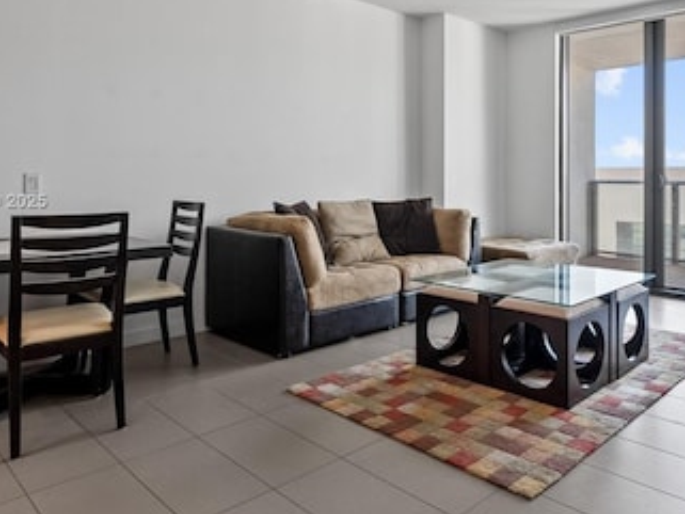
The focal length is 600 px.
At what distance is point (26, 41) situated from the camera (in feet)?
11.8

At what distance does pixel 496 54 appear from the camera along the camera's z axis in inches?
229

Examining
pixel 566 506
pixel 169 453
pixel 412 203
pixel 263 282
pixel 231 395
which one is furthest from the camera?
pixel 412 203

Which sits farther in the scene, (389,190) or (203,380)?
(389,190)

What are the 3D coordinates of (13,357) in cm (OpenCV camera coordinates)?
(-122, 36, 261)

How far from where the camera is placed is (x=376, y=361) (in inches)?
136

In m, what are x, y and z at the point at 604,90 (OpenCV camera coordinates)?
(2.55, -1.62, 5.32)

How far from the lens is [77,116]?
3.77 metres

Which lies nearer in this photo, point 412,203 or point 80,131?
point 80,131

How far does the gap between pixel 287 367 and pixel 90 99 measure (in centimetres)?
197

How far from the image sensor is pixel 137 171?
4.00 metres

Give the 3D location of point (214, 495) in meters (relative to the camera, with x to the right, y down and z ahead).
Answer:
(-0.40, 0.79, 2.19)

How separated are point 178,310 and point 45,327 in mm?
1608

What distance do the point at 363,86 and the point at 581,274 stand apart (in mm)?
2567

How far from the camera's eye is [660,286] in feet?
16.0

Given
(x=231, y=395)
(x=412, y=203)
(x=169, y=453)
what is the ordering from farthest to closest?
1. (x=412, y=203)
2. (x=231, y=395)
3. (x=169, y=453)

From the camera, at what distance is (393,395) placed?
293cm

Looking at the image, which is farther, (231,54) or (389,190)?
(389,190)

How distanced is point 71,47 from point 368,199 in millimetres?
2384

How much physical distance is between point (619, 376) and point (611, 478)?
1.05 metres

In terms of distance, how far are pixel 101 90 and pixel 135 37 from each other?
16.0 inches

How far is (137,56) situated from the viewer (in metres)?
3.92

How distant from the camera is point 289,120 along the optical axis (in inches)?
182
